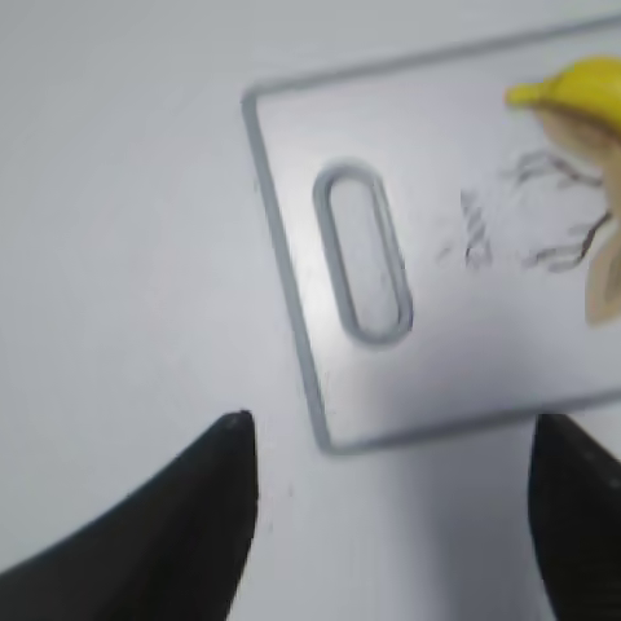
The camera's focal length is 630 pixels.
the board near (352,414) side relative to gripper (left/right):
left
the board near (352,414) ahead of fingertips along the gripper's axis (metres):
0.203
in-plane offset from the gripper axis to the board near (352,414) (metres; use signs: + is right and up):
(-0.020, -0.113)
